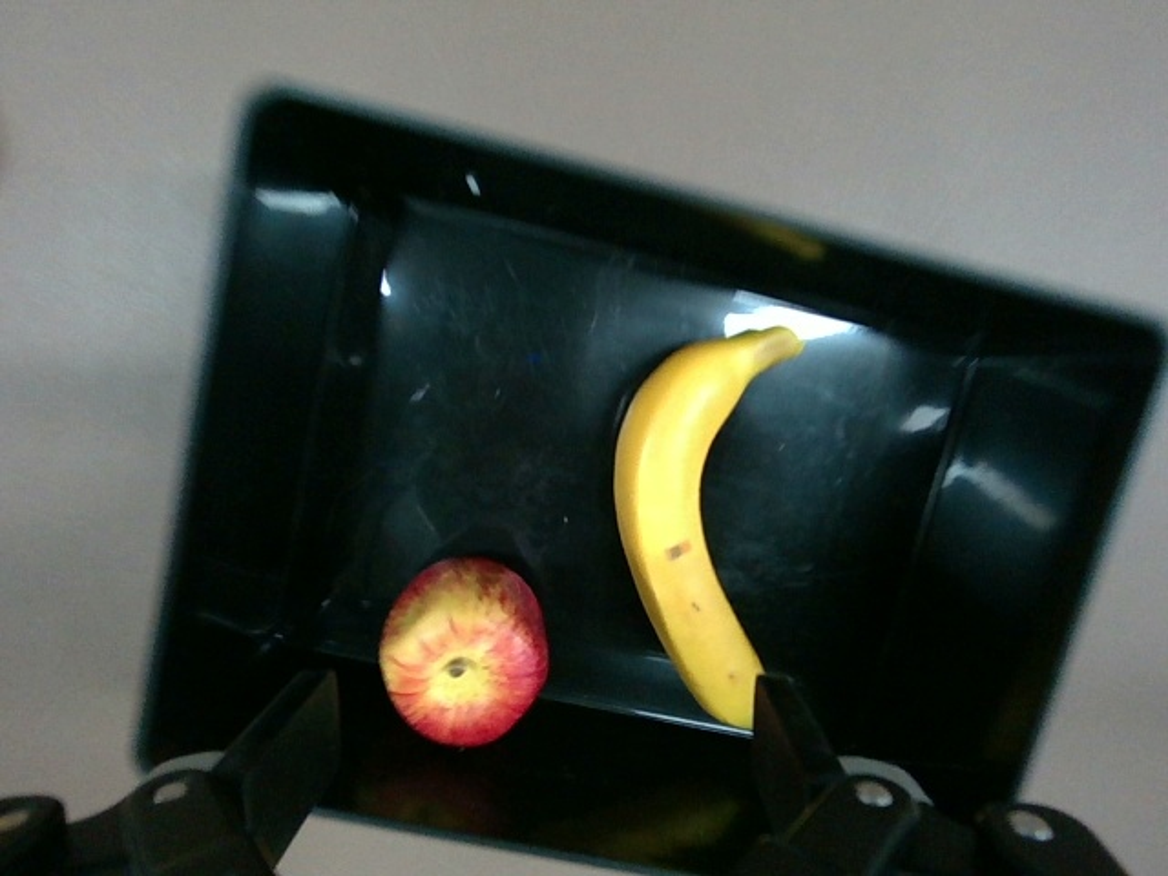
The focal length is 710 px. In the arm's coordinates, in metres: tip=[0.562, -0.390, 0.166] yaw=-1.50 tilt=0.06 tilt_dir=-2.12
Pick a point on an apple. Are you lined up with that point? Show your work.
Apple: at (464, 639)
Going straight down, the gripper lands at: (550, 532)
Error right in the picture: about -0.034 m
Error up in the picture: about -0.026 m
Picture right, in the arm's axes = (cos(yaw), sin(yaw)) = (cos(-1.50), sin(-1.50)) = (0.071, -0.997)
Picture up, in the arm's axes = (-sin(yaw), cos(yaw)) = (0.997, 0.071)
Move = error right * picture right + error up * picture up = -0.034 * (0.071, -0.997) + (-0.026) * (0.997, 0.071) = (-0.028, 0.032) m
New position = tip + move = (0.562, -0.390) + (-0.028, 0.032) = (0.534, -0.358) m
Length of the move = sqrt((-0.028)^2 + 0.032^2) = 0.043 m
Lined up (within 0.02 m)? 0.043 >= 0.02, so no
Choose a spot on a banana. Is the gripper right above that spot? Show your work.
Banana: at (679, 409)
Going straight down, the gripper lands at: (550, 532)
Error right in the picture: about 0.055 m
Error up in the picture: about 0.060 m
Picture right, in the arm's axes = (cos(yaw), sin(yaw)) = (cos(-1.50), sin(-1.50)) = (0.071, -0.997)
Picture up, in the arm's axes = (-sin(yaw), cos(yaw)) = (0.997, 0.071)
Move = error right * picture right + error up * picture up = 0.055 * (0.071, -0.997) + 0.060 * (0.997, 0.071) = (0.064, -0.051) m
New position = tip + move = (0.562, -0.390) + (0.064, -0.051) = (0.626, -0.441) m
Length of the move = sqrt(0.064^2 + (-0.051)^2) = 0.082 m
Lined up (within 0.02 m)? 0.082 >= 0.02, so no
